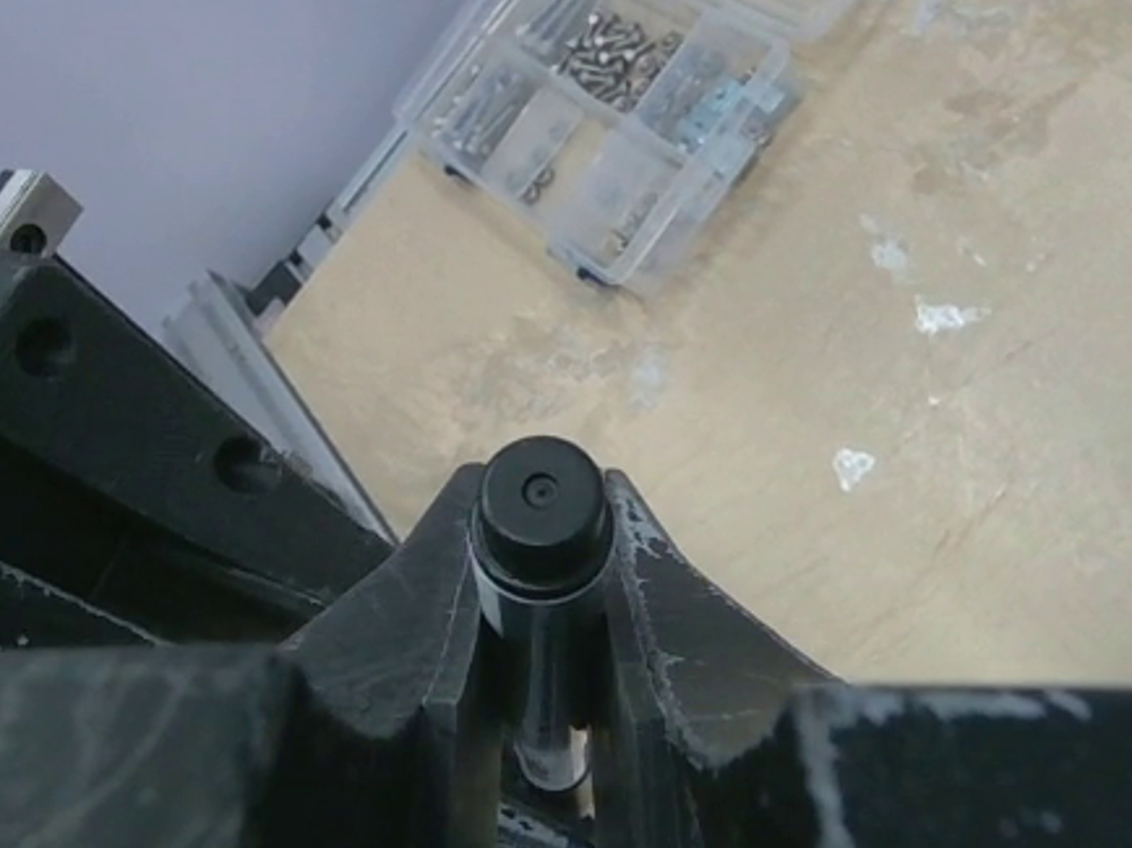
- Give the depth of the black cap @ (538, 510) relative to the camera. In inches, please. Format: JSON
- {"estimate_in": 4.0}
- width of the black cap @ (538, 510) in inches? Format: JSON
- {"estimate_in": 0.5}
